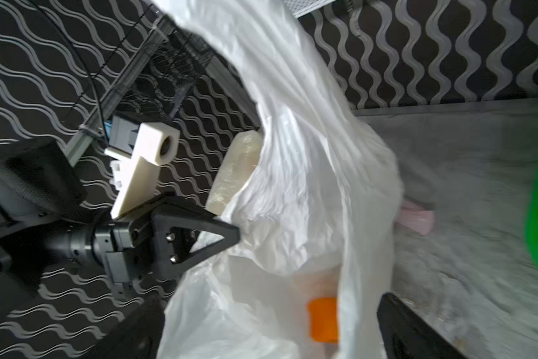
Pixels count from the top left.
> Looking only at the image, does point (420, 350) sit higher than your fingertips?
No.
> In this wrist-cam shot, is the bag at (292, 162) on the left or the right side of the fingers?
My answer: right.
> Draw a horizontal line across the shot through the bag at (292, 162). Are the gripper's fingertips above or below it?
The gripper's fingertips appear below the bag at (292, 162) in the shot.
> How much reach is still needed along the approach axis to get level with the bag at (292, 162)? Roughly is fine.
Roughly 116mm ahead of the tips.
